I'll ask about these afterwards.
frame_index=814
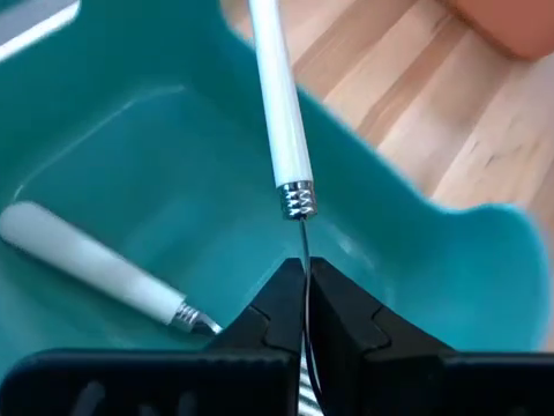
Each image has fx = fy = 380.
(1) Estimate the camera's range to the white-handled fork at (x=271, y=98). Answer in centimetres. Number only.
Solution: 9.8
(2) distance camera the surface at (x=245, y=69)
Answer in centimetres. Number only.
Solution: 17.6
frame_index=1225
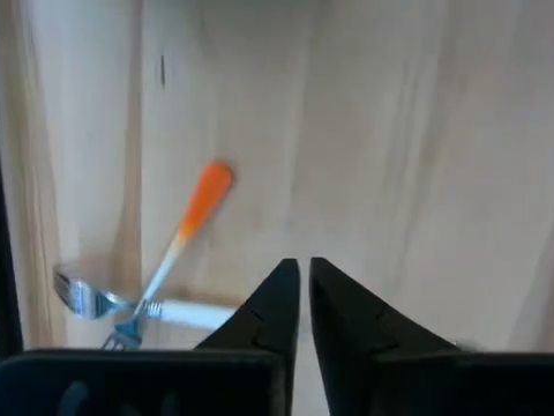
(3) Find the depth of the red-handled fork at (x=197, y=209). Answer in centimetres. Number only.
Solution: 21.5
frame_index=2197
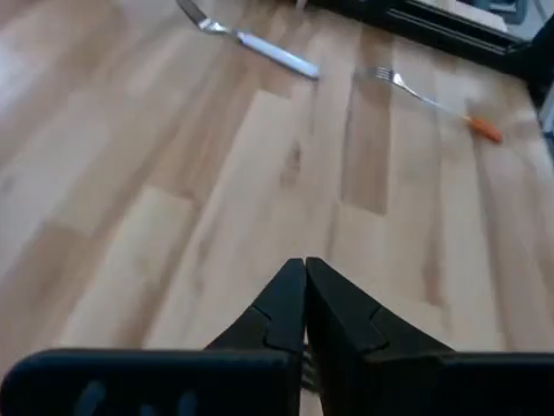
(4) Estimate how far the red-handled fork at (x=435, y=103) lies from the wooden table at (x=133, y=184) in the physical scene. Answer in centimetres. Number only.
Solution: 32.6
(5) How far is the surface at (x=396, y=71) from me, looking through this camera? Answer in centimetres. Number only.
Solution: 42.7
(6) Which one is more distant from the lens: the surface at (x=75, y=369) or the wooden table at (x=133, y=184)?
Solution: wooden table at (x=133, y=184)
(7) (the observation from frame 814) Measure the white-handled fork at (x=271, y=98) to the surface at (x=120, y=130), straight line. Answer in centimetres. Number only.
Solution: 11.4
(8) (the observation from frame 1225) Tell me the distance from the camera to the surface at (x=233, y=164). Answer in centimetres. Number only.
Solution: 20.6
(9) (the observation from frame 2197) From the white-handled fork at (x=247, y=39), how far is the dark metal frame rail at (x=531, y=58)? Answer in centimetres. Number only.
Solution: 36.0
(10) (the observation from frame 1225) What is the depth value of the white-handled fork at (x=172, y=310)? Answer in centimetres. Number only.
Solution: 23.8
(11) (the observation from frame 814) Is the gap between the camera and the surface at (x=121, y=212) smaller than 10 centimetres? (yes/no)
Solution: No.
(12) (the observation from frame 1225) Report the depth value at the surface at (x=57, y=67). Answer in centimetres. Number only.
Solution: 20.8
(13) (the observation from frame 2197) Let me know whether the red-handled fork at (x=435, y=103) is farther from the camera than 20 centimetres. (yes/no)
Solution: Yes.
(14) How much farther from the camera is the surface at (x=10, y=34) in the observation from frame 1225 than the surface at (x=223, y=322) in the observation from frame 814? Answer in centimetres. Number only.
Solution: 4.0
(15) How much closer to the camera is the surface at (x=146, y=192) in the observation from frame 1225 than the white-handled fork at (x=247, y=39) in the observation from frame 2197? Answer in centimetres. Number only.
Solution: 16.4
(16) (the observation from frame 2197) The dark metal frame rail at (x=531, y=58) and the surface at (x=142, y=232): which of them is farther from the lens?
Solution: dark metal frame rail at (x=531, y=58)
